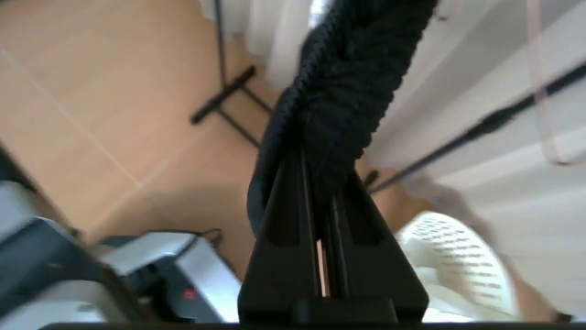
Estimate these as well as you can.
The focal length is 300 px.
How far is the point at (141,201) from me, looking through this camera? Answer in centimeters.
117 centimetres
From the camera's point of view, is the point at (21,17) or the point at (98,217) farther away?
The point at (21,17)
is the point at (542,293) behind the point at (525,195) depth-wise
Yes
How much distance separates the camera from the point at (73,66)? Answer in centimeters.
130 centimetres
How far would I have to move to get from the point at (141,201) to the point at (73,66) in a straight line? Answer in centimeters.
69 centimetres
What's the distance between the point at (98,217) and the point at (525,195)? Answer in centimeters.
148 centimetres
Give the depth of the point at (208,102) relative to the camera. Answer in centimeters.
136 centimetres
